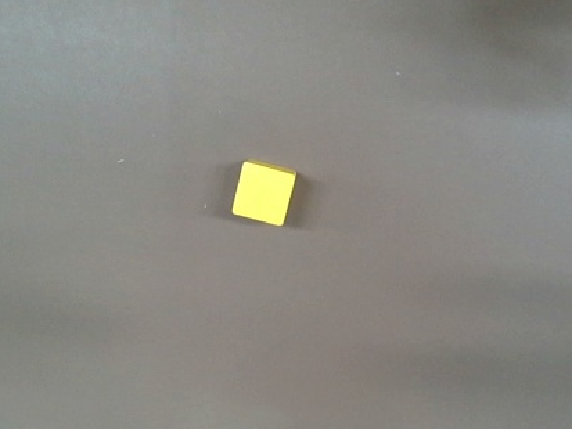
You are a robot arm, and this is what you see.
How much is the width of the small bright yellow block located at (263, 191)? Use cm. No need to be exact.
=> about 5 cm
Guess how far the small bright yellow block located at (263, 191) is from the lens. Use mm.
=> about 495 mm
